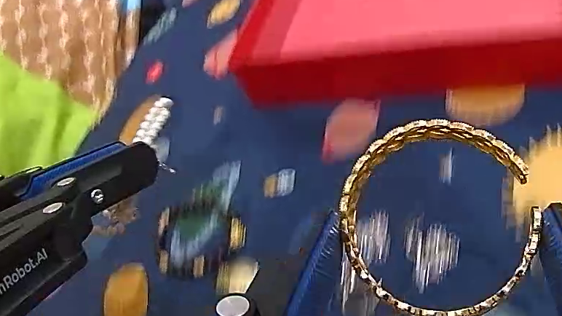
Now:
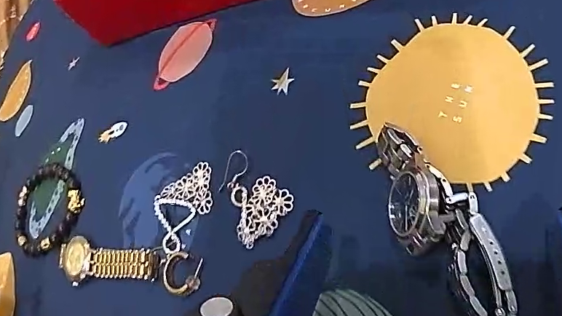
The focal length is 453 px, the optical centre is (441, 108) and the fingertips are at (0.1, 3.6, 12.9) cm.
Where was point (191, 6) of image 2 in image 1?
[344, 90]
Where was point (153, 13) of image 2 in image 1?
[310, 91]
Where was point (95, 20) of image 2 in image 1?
[260, 88]
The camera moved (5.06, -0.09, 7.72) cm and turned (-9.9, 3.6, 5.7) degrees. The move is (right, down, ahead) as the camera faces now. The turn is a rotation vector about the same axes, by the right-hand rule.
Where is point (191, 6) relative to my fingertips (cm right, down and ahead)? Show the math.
Same point in image 1: (344, 90)
Lens distortion: too large to triangulate
Estimated depth ≈ 19.9 cm
Right of the camera ≈ -12.6 cm
Down from the camera ≈ -5.1 cm
Offset = (right, down, depth) − fingertips = (-12.6, -5.1, 19.9) − (0.1, 3.6, 12.9) = (-12.7, -8.7, 7.0) cm
Would the fingertips close on that exact spot? no
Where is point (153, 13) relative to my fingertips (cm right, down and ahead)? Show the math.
Same point in image 1: (310, 91)
Lens distortion: too large to triangulate
Estimated depth ≈ 19.9 cm
Right of the camera ≈ -15.1 cm
Down from the camera ≈ -5.0 cm
Offset = (right, down, depth) − fingertips = (-15.1, -5.0, 19.9) − (0.1, 3.6, 12.9) = (-15.2, -8.6, 7.0) cm
Would the fingertips close on that exact spot? no
